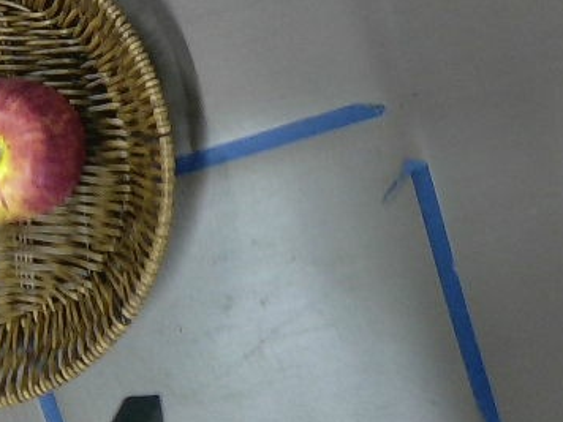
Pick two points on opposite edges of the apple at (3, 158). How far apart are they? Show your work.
Real size ≈ 6.5 cm
Edges: (3, 78), (3, 222)
Size in pixels = 222 - 78 = 144 px
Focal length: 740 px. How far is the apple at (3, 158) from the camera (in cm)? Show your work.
Depth = focal length · real size / size in pixels = 740 · 6.5 / 144 = 33.4 cm
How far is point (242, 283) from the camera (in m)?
0.395
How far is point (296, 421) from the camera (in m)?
0.402
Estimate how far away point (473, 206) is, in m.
0.378
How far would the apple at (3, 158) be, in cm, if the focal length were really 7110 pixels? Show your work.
Depth = focal length · real size / size in pixels = 7110 · 6.5 / 144 = 320.9 cm
